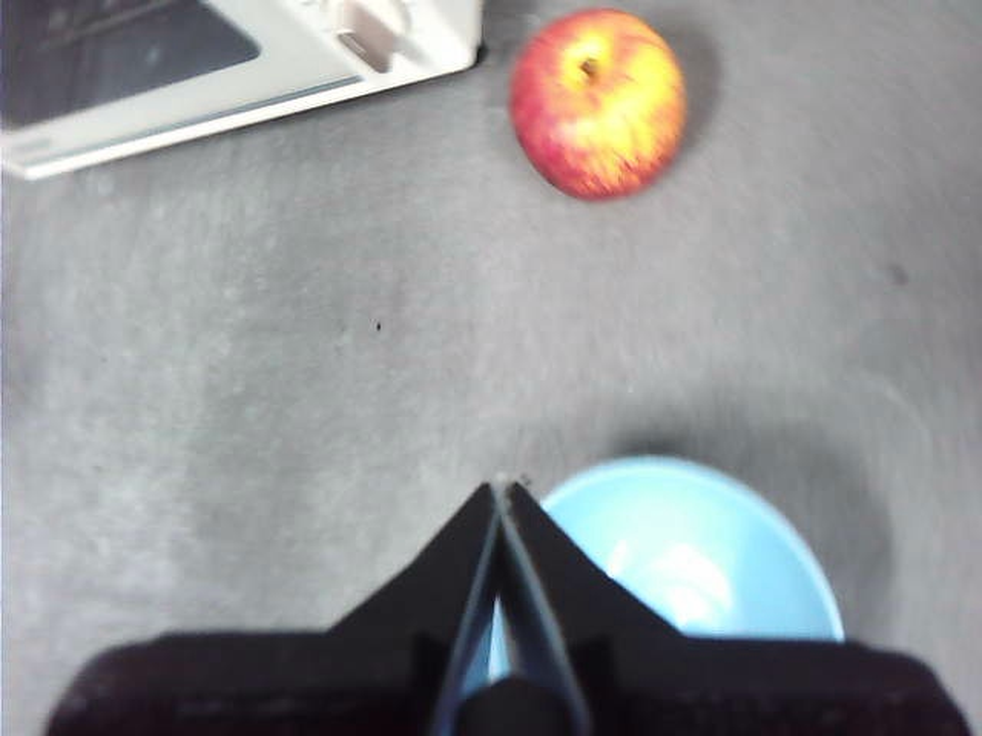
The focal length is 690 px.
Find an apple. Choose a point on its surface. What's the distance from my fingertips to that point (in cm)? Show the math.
Where the fingertips would meet: at (502, 499), depth ≈ 13.4 cm
Apple: at (596, 101), depth ≈ 28.4 cm
Forward = object depth - fingertip depth = 28.4 - 13.4 = 15.0 cm
Right of the fingertips ≈ 3.8 cm
Down from the fingertips ≈ -13.4 cm
Total distance = √(forward² + right² + down²) = √(15.0² + 3.8² + (-13.4)²) = 20.5 cm
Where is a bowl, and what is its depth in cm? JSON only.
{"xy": [692, 555], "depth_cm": 27.7}
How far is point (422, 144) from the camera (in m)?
0.394
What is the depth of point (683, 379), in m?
0.308
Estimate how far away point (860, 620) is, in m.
0.263
